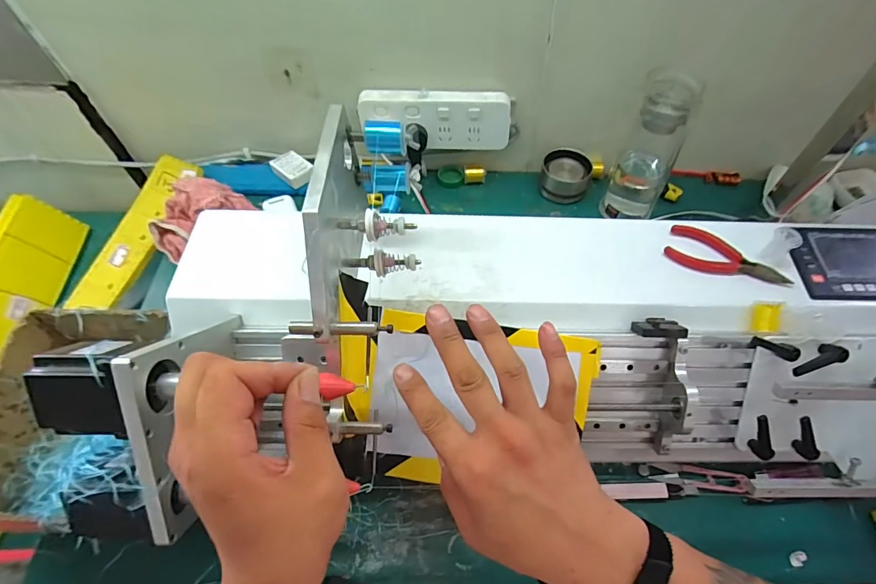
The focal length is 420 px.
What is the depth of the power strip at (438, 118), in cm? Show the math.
Edges: (359, 119), (512, 122)
Real size across the line of sight ≈ 21.3 cm
Apparent size = √((512 - 359)² + (122 - 119)²) = 153 px
Distance from the camera = focal length · real size / apparent size = 420 · 21.3 / 153 = 58.5 cm
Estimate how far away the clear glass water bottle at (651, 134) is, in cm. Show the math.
Edges: (680, 72), (624, 218)
Real size across the line of sight ≈ 20.8 cm
Apparent size = √((680 - 624)² + (218 - 72)²) = 156 px
Distance from the camera = focal length · real size / apparent size = 420 · 20.8 / 156 = 56.0 cm
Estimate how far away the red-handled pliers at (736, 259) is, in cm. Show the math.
Edges: (666, 246), (788, 286)
Real size across the line of sight ≈ 13.1 cm
Apparent size = √((788 - 666)² + (286 - 246)²) = 128 px
Distance from the camera = focal length · real size / apparent size = 420 · 13.1 / 128 = 43.0 cm
